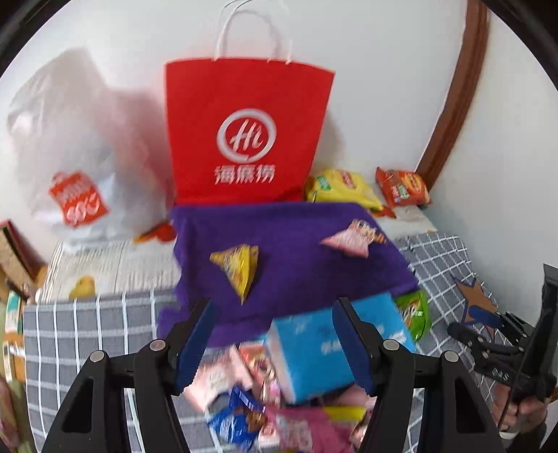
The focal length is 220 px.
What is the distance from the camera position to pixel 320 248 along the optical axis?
1.184 feet

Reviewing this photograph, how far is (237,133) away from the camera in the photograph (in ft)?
0.973

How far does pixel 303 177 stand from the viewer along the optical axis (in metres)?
0.380

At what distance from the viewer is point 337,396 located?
179mm

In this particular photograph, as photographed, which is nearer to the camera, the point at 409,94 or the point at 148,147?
the point at 148,147

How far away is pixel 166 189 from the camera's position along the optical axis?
0.356 m

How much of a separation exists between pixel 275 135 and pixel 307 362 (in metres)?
0.298

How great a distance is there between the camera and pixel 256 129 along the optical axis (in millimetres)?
300

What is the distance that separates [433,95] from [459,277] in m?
0.481

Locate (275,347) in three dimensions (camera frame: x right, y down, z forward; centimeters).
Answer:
(-0.3, 12.2, 20.1)

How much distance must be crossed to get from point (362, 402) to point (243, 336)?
0.494 feet

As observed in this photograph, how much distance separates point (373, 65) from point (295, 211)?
36.6 centimetres

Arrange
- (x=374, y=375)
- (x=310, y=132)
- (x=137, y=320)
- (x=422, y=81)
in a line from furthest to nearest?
(x=422, y=81), (x=310, y=132), (x=137, y=320), (x=374, y=375)

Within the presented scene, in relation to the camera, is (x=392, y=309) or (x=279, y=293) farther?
(x=279, y=293)

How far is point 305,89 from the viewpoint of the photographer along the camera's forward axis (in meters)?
0.268

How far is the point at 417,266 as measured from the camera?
0.365 meters

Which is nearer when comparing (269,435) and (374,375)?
(374,375)

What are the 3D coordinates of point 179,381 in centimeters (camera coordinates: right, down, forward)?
(-3.4, 5.2, 5.7)

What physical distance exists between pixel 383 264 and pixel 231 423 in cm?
32.2

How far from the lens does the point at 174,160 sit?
29.6 cm

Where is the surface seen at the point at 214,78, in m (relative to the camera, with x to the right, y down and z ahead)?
(-0.079, -0.191, 0.228)

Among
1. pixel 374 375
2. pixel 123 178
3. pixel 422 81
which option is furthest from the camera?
pixel 422 81

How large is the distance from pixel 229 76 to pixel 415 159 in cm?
60.4
